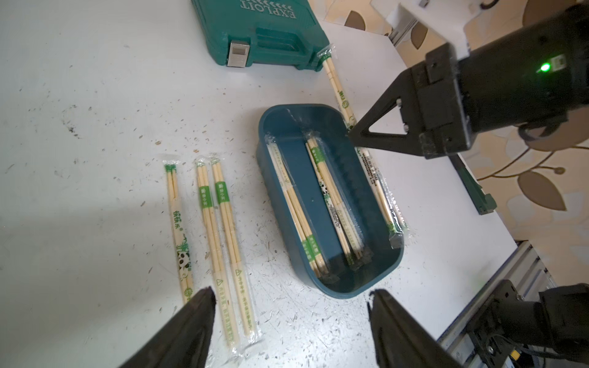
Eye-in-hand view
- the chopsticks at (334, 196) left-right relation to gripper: right
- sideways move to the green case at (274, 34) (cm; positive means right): -4
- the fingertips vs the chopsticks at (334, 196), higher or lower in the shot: lower
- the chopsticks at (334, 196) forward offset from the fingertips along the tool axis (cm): 23
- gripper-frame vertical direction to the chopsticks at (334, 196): down
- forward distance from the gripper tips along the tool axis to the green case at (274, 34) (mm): 402
